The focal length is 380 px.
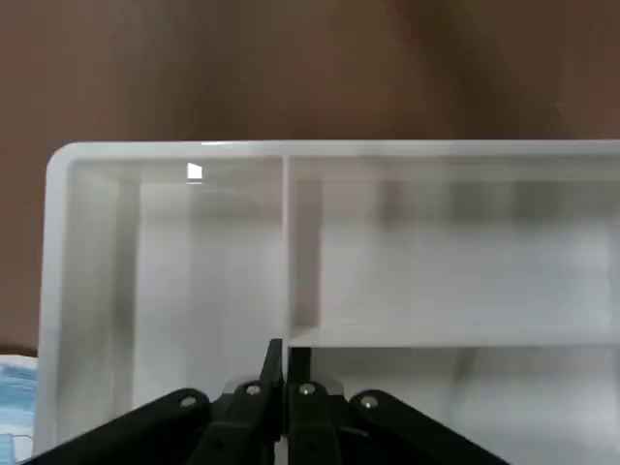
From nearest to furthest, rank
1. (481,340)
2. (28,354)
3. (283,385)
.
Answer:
1. (283,385)
2. (481,340)
3. (28,354)

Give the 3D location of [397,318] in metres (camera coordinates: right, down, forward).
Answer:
(0.041, 0.038, 0.178)

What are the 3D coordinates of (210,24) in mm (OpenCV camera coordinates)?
(-96, -203, 356)

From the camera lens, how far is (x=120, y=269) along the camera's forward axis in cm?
16.5

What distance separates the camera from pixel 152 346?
0.562ft

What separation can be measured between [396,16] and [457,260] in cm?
29.9

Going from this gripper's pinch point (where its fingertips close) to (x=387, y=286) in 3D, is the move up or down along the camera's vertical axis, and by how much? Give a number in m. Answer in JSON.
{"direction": "up", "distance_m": 0.027}

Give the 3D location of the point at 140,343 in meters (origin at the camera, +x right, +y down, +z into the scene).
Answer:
(-0.077, 0.048, 0.169)

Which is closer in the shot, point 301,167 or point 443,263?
point 301,167

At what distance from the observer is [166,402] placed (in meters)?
0.102

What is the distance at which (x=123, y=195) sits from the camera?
0.538 ft

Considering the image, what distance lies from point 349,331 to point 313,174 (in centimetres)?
7.4

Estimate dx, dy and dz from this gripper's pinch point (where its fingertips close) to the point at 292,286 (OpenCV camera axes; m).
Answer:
(-0.001, -0.029, 0.016)

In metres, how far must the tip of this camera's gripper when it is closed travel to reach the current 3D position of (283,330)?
0.014

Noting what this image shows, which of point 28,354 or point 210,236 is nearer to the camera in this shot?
point 210,236

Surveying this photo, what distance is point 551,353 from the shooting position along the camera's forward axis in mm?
178

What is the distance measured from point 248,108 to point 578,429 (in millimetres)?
339

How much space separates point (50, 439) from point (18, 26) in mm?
380

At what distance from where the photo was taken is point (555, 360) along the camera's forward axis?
0.178 metres

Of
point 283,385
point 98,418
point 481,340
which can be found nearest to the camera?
point 283,385

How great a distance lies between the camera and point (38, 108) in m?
0.342

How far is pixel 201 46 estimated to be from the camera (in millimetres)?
355

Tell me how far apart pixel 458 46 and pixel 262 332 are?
1.167ft

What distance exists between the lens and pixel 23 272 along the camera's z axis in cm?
34.4

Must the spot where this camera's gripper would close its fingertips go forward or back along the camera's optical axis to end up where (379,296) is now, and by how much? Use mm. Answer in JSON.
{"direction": "forward", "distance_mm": 23}

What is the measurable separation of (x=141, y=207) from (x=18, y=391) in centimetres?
28.7

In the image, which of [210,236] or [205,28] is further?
[205,28]
